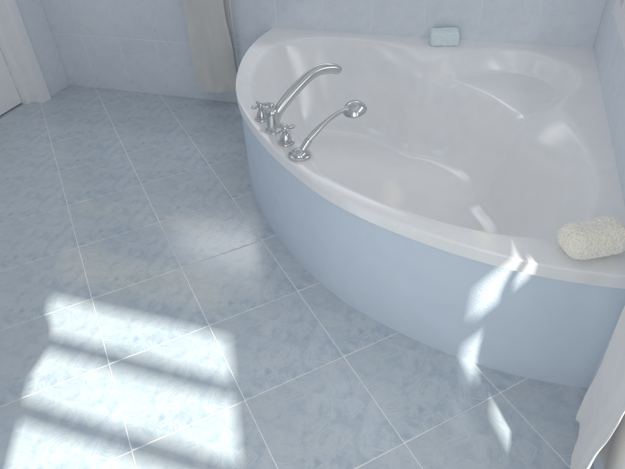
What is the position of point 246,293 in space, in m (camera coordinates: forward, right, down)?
(1.94, -0.24, 0.21)

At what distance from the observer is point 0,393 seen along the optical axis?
1.65 m

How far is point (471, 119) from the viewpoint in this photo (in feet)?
7.84

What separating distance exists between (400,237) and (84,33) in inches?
103

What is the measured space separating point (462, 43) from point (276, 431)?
1945mm

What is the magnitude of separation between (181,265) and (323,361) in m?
0.72

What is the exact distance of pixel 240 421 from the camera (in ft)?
5.05

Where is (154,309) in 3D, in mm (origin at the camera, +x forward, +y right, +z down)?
(1896, -553, 264)

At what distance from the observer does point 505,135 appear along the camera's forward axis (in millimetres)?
2211

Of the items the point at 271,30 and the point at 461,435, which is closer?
the point at 461,435

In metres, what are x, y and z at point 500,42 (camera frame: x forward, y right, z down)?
(2.53, 0.88, -0.90)

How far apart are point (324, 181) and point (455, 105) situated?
107 cm

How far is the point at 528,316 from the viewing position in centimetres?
147

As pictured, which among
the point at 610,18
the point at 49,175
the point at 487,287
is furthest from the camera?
the point at 49,175

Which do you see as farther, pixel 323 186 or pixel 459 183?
pixel 459 183

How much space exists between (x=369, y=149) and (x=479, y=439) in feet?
5.04

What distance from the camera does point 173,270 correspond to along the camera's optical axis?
2.05m

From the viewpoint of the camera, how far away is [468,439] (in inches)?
57.6

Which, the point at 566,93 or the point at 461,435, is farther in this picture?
the point at 566,93

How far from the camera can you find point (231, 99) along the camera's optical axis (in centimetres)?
318

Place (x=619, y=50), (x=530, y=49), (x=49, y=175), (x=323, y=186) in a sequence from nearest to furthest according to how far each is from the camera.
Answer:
(x=323, y=186), (x=619, y=50), (x=530, y=49), (x=49, y=175)

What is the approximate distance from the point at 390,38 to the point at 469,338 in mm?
1632

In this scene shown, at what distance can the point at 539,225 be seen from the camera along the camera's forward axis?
1.85 m
